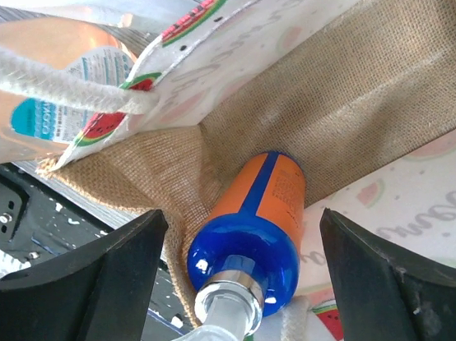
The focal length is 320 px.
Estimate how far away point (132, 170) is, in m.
0.169
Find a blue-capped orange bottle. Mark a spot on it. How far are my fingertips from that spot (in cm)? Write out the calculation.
Where the fingertips would meet: pixel (241, 217), depth ≈ 14.9 cm
Blue-capped orange bottle: pixel (243, 257), depth ≈ 14.8 cm
Forward = object depth - fingertip depth = 14.8 - 14.9 = -0.1 cm
Right of the fingertips ≈ 0.1 cm
Down from the fingertips ≈ 1.8 cm
Total distance = sqrt(forward^2 + right^2 + down^2) = sqrt((-0.1)^2 + 0.1^2 + 1.8^2) = 1.8 cm
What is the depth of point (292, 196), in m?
0.204
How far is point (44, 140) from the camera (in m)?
0.174
